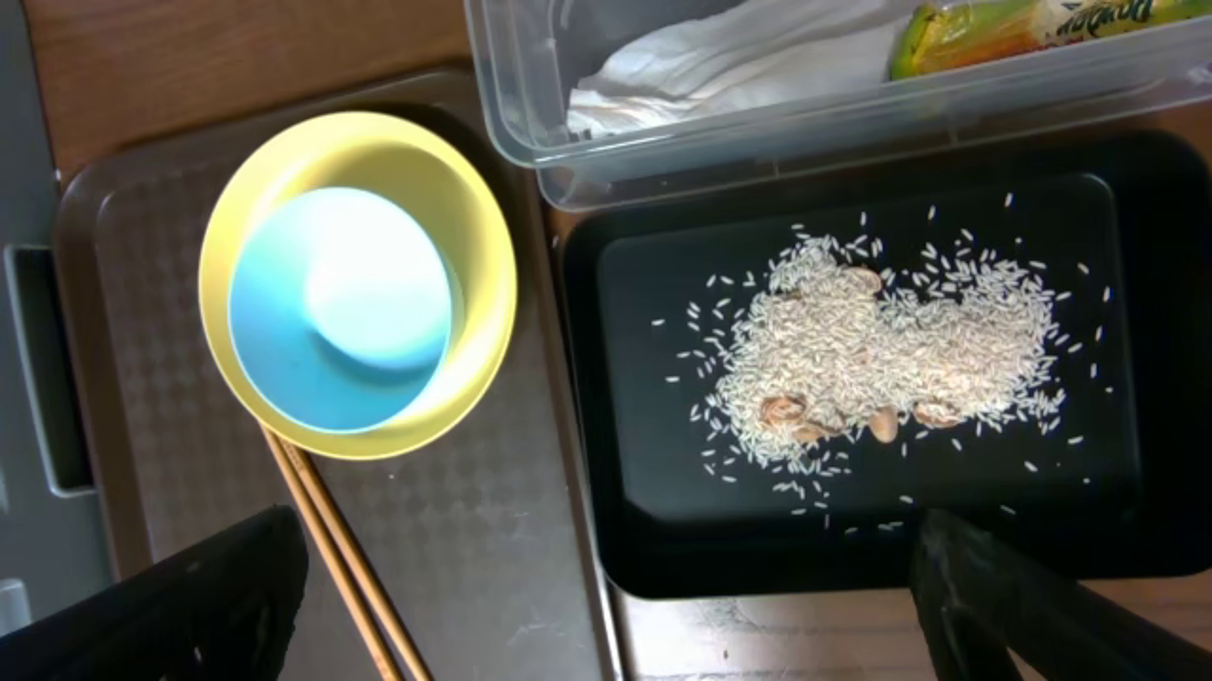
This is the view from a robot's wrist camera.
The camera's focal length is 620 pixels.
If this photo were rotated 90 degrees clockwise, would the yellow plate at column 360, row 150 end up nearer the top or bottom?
top
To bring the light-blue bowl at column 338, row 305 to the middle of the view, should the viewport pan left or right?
left
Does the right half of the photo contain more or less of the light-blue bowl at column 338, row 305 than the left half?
less
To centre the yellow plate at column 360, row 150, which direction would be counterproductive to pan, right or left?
right
